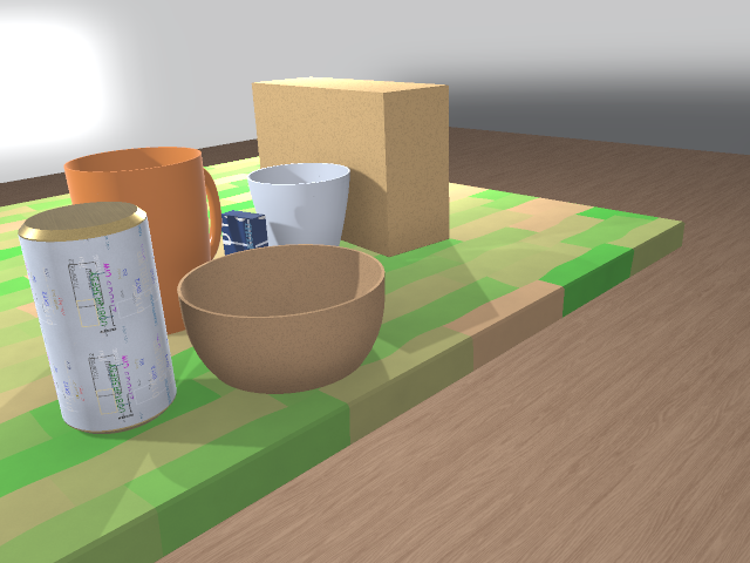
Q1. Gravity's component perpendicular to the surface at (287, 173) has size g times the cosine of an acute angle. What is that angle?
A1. 84°

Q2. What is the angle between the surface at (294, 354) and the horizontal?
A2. 81°

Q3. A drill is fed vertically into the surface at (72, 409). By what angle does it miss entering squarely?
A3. 90°

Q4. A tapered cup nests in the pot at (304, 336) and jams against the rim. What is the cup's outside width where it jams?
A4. 13.2 cm

